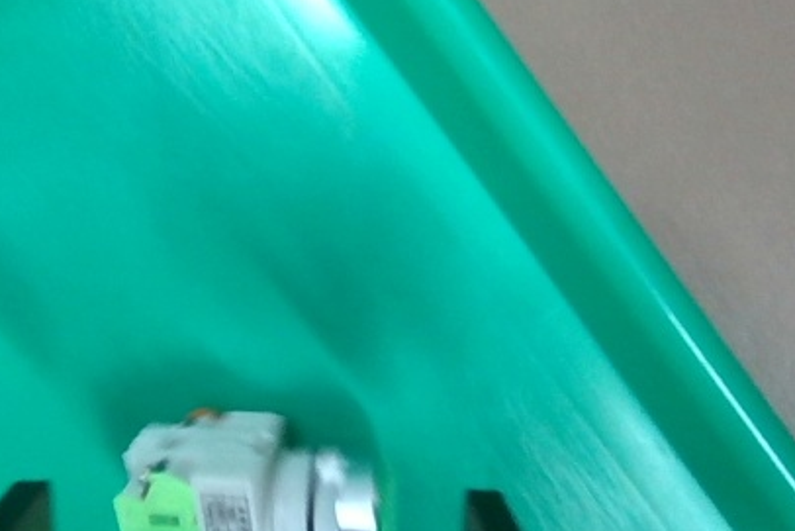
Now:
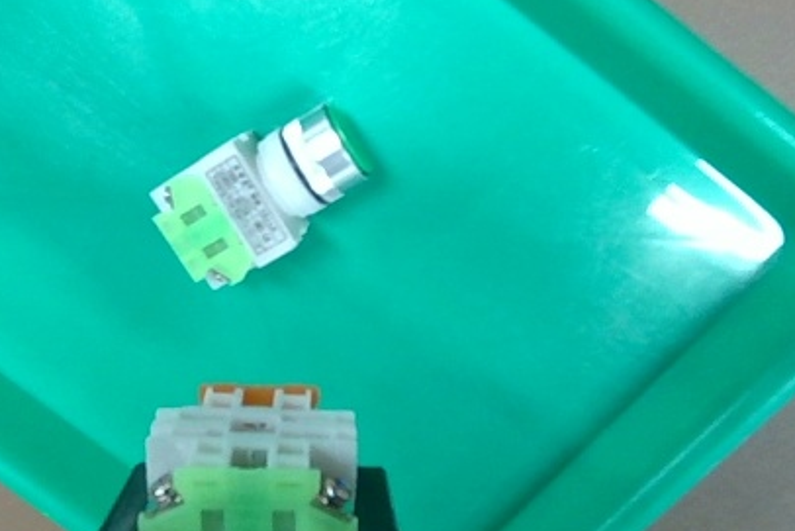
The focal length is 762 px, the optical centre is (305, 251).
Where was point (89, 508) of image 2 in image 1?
out of view
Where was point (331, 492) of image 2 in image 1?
moved
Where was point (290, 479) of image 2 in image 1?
out of view
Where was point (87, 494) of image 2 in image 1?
out of view
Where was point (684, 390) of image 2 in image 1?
out of view
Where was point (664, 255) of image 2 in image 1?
out of view
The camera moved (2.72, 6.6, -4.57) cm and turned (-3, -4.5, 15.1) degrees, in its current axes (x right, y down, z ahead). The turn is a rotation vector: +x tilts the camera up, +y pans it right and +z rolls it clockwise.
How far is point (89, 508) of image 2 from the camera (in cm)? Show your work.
Same point in image 1: out of view, so can't triangulate
Depth by eye ~ 27.4 cm
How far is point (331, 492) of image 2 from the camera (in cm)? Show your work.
Same point in image 1: it moved, so can't triangulate
Depth by eye ~ 13.0 cm
